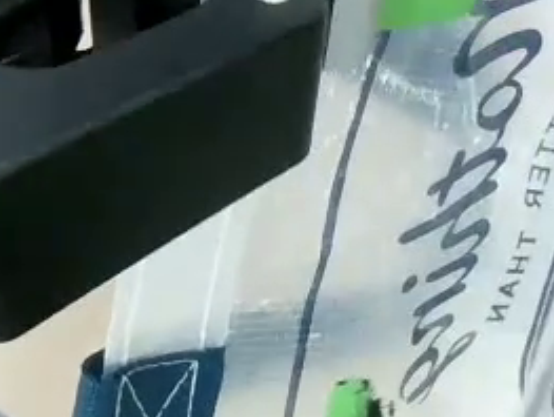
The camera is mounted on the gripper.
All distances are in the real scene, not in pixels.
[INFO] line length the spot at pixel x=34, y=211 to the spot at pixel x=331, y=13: 5 centimetres
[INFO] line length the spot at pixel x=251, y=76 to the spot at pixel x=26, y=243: 4 centimetres
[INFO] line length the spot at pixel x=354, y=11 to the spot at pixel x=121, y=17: 4 centimetres
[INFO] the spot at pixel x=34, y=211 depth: 9 centimetres
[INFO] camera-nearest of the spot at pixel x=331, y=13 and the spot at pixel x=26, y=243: the spot at pixel x=26, y=243
